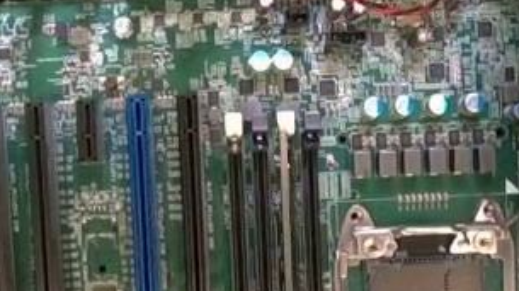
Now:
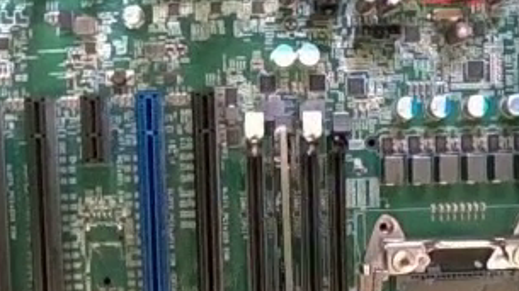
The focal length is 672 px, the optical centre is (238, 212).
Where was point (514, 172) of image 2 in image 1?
[473, 164]
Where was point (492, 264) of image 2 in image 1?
[455, 249]
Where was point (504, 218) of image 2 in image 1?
[465, 207]
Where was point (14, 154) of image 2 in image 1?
[16, 154]
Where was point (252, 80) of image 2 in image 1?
[232, 84]
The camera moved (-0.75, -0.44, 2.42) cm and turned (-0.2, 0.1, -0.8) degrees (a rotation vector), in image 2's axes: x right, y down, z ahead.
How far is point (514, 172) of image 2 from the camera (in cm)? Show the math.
Match in image 1: (473, 164)
Lens distortion: small
Without the rotation = (473, 164) rotated by (0.2, -0.1, 0.8) degrees = (472, 165)
Disparity in x = 472 - 514 = -42 px
Pixels from centre = 472 - 238 = 234 px
Depth = (focal length · move right - pixels from centre · move ahead) / disparity = (672 · (-0.75) - 234 · 2.42) / (-42) = (-504 - 566.28) / (-42) = -1070.28 / (-42) = 25.5 cm
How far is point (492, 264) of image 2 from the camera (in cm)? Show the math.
Match in image 1: (455, 249)
Lens distortion: small
Without the rotation = (455, 249) rotated by (0.2, -0.1, 0.8) degrees = (453, 250)
Disparity in x = 453 - 492 = -39 px
Pixels from centre = 453 - 238 = 215 px
Depth = (focal length · move right - pixels from centre · move ahead) / disparity = (672 · (-0.75) - 215 · 2.42) / (-39) = (-504 - 520.3) / (-39) = -1024.3 / (-39) = 26.3 cm
